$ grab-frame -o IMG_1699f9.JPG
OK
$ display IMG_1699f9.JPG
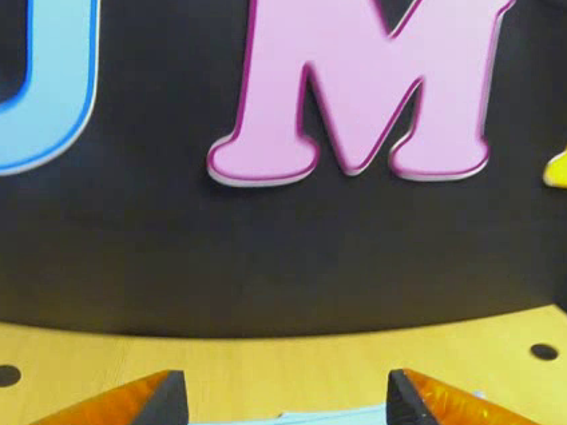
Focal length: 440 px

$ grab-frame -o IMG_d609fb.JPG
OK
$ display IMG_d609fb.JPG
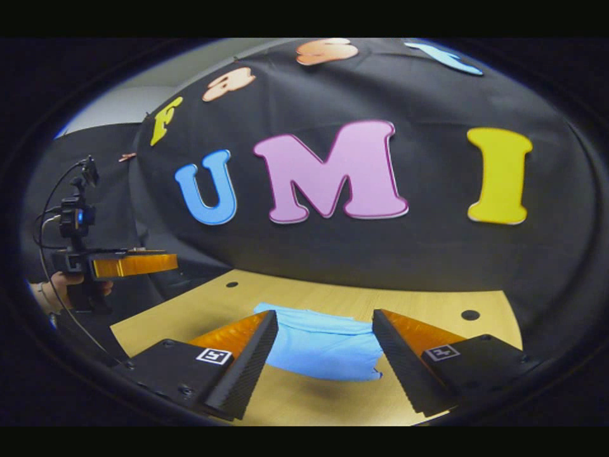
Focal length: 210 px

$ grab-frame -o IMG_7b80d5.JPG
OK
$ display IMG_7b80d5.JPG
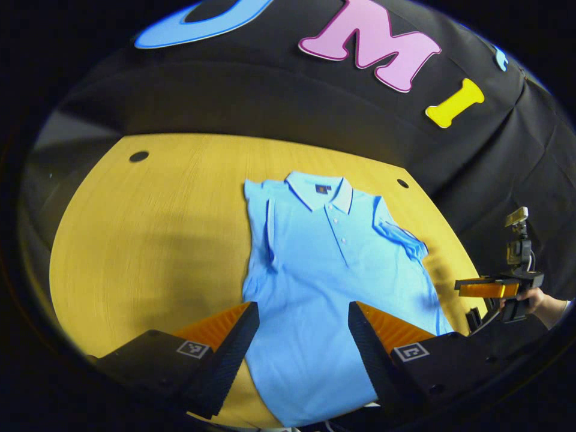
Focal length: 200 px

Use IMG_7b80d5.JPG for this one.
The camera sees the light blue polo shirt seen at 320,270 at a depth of 28.2 centimetres.
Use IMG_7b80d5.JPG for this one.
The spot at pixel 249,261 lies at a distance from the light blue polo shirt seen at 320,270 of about 10.9 centimetres.
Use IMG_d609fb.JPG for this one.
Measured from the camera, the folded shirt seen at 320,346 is 42.1 centimetres away.
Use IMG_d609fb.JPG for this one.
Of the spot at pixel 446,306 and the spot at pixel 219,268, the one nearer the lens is the spot at pixel 446,306.
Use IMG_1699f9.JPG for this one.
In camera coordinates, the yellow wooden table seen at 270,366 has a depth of 60.8 centimetres.
